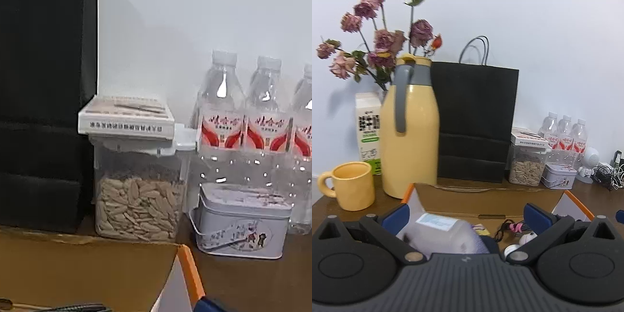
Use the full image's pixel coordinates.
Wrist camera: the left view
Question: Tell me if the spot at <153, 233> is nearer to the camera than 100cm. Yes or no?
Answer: yes

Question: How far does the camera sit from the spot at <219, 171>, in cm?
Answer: The spot at <219, 171> sits about 54.0cm away.

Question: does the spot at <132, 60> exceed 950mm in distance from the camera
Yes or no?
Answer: no

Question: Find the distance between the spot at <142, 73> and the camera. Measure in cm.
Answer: Close to 57.0cm.

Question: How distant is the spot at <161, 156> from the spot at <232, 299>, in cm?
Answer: roughly 16.1cm

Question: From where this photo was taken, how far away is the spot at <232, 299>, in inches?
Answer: Roughly 15.1in.

